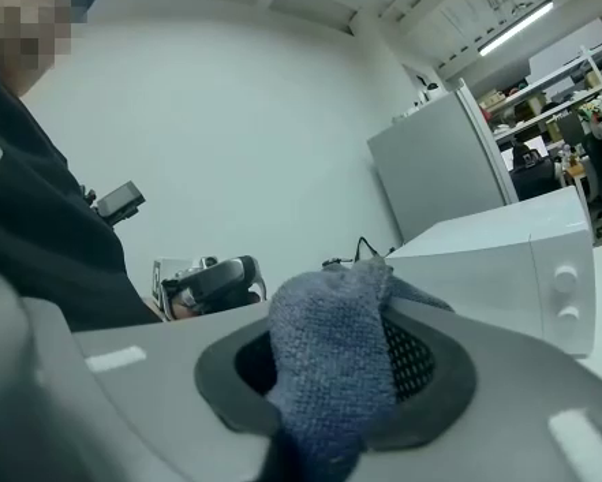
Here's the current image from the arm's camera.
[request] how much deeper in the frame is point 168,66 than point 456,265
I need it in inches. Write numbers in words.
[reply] Thirteen inches
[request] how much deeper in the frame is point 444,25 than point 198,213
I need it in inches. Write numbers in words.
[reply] Seventeen inches
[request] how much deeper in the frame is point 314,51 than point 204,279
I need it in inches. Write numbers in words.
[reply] Thirty-one inches
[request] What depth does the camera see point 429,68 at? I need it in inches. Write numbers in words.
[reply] Fifty-two inches
